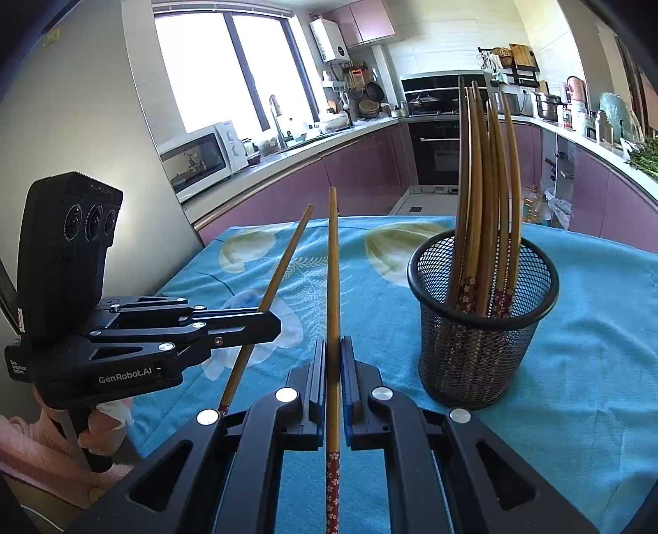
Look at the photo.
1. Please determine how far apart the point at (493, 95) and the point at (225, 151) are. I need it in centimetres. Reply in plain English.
The direct distance between the point at (493, 95) and the point at (225, 151) works out to 225.2 centimeters.
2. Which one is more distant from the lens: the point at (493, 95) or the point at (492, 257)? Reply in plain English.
Of the two, the point at (493, 95) and the point at (492, 257), the farther is the point at (493, 95).
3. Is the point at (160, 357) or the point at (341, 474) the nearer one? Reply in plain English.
Of the point at (341, 474) and the point at (160, 357), the one nearer the lens is the point at (160, 357).
